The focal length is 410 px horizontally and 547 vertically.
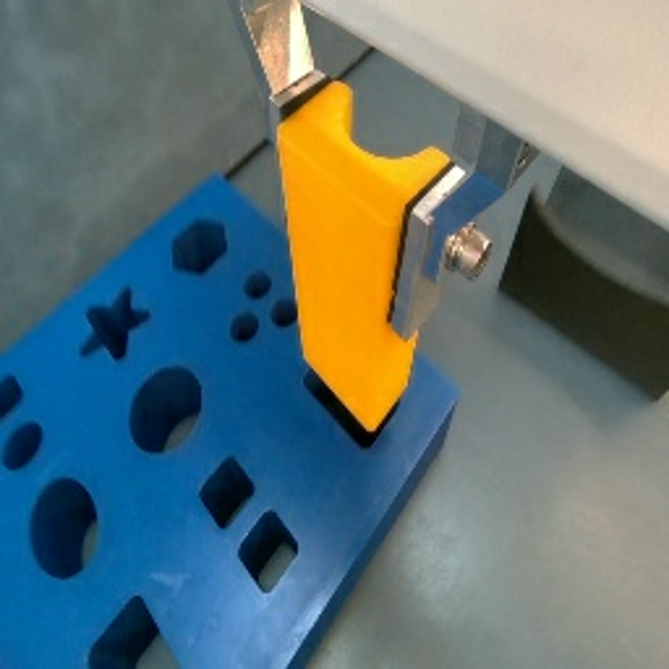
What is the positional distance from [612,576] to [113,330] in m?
0.33

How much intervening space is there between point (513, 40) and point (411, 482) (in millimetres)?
192

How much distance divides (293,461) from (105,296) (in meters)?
0.16

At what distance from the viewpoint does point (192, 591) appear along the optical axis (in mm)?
193

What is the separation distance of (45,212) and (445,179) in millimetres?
325

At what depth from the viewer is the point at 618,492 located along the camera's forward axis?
0.818 ft

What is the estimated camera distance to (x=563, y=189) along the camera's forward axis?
33.7 cm

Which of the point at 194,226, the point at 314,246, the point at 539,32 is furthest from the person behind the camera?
the point at 194,226

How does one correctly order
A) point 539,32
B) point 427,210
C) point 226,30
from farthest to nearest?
point 226,30 > point 427,210 > point 539,32

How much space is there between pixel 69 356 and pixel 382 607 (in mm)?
223

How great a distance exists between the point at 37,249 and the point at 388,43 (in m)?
0.33

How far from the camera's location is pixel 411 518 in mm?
250

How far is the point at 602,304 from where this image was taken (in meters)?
0.27

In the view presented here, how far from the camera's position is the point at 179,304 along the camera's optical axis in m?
0.27

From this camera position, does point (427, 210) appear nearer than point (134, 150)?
Yes

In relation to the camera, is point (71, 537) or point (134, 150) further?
point (134, 150)

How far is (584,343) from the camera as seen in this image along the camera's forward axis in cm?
29.1

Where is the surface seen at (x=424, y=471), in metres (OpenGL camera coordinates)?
(0.061, -0.062, -0.254)

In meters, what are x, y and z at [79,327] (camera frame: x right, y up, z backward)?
(-0.162, 0.005, -0.266)

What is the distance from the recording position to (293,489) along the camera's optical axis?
211mm

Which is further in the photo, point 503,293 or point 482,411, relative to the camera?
point 503,293

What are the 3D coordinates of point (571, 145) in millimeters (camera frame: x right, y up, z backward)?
(39, 23, -65)

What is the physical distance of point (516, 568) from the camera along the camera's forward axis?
23.4 centimetres
